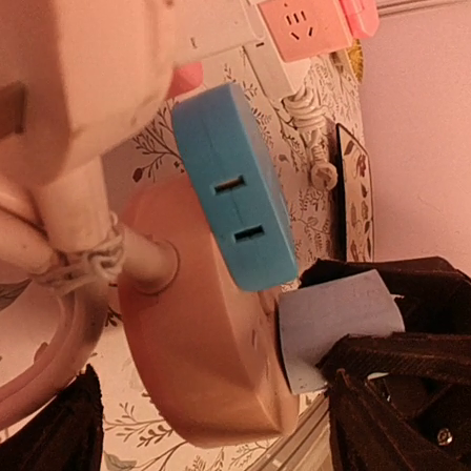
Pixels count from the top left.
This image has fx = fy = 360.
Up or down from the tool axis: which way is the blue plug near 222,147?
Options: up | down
up
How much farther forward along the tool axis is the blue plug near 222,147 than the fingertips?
13 mm.
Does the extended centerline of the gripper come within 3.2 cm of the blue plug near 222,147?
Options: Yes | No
No
